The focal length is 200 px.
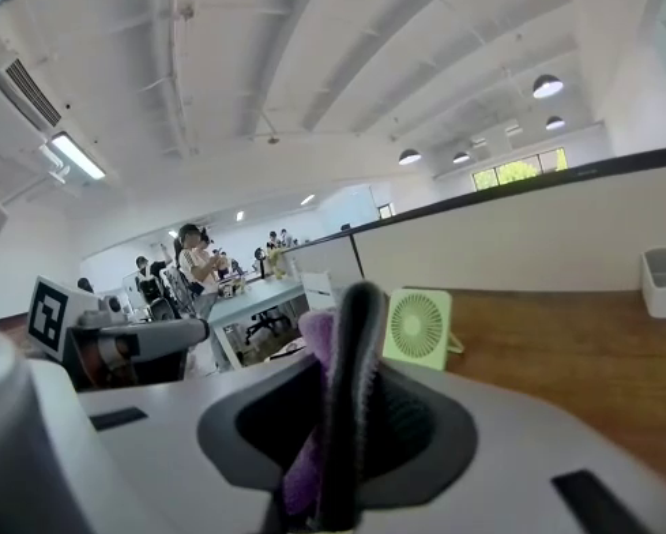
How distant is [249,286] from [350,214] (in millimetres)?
3891

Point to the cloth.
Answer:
[303,481]

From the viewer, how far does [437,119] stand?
12.838ft

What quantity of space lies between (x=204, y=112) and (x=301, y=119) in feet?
6.02

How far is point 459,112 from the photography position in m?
3.61

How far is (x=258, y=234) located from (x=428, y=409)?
5167mm

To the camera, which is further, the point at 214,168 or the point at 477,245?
the point at 214,168

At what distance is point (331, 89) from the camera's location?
2.94 meters

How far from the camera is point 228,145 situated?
349.3 centimetres

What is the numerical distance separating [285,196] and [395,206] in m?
2.88

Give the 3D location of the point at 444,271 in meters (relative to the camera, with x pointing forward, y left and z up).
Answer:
(0.625, -0.369, -0.019)

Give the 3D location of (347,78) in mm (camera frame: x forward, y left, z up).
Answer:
(2655, -212, 3159)

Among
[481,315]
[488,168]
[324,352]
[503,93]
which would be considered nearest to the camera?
[324,352]

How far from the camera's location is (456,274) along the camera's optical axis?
588 mm

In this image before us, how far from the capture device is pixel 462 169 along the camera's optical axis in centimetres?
496.9

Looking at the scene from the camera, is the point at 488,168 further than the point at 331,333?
Yes

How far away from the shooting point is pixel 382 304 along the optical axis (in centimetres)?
9.9

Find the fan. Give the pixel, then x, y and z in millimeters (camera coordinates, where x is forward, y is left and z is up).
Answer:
[420, 327], at (336, -151, -108)

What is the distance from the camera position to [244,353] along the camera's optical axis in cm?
235.0
